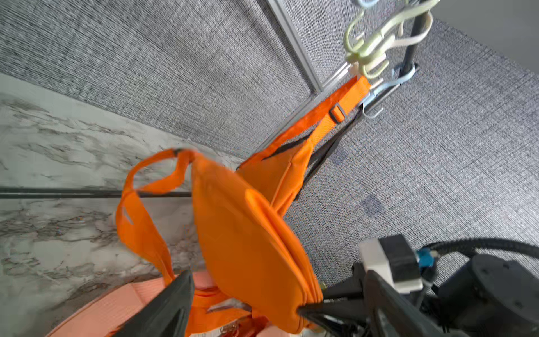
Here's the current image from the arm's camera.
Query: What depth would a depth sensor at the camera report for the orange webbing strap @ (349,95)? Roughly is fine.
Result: About 12 inches.
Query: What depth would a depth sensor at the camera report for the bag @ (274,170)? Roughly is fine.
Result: About 12 inches.
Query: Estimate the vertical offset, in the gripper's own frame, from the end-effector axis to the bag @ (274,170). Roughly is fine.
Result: Down 2 inches.
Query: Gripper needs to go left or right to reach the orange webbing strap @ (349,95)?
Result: Right.
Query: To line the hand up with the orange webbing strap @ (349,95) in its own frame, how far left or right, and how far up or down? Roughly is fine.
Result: Right 5 inches, up 2 inches.
